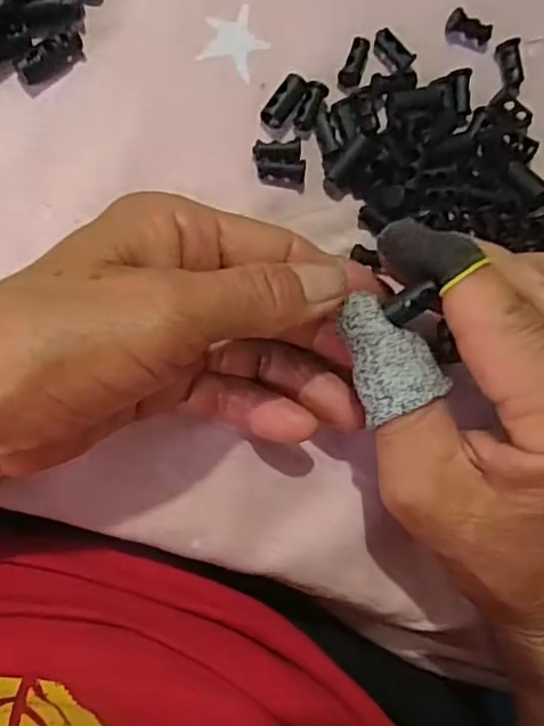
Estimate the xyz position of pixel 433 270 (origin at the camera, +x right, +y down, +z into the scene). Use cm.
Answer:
(4.6, -2.6, 19.9)

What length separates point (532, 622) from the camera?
8.13 inches

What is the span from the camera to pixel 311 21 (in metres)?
0.250

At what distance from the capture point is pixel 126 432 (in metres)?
0.225

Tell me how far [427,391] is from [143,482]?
101mm

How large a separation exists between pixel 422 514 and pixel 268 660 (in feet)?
0.301

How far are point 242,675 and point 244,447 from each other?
8.3cm

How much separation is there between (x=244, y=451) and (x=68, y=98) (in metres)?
0.140

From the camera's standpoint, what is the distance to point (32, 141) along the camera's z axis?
0.737 feet

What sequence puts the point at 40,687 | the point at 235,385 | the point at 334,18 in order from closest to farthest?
the point at 40,687 → the point at 235,385 → the point at 334,18

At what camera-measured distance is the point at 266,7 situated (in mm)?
247

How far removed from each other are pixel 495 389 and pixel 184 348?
0.087 m

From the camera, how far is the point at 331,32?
0.250 metres

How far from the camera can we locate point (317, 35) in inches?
9.84

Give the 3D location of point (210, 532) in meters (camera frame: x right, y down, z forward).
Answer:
(-0.023, 0.062, 0.233)

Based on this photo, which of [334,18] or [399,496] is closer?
[399,496]

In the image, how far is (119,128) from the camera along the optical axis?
0.232m

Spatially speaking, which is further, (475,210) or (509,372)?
(475,210)

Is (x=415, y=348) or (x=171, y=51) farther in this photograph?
(x=171, y=51)

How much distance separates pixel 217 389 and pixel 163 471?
36mm

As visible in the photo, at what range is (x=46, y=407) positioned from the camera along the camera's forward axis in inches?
6.16

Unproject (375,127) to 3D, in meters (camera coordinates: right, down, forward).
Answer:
(0.037, -0.086, 0.252)

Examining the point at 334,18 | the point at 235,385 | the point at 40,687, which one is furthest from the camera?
the point at 334,18
